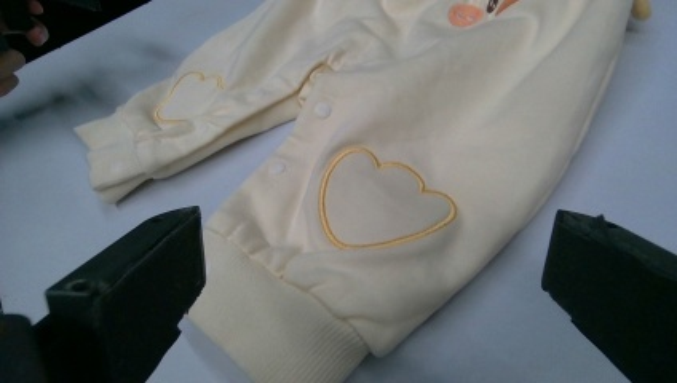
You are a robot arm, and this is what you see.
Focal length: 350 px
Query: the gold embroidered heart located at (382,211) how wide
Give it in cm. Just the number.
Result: 5.9
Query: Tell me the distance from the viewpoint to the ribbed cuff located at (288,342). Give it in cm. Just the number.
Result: 12.7
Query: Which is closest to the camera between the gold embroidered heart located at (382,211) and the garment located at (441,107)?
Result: gold embroidered heart
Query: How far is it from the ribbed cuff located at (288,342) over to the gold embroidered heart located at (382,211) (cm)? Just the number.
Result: 6.5
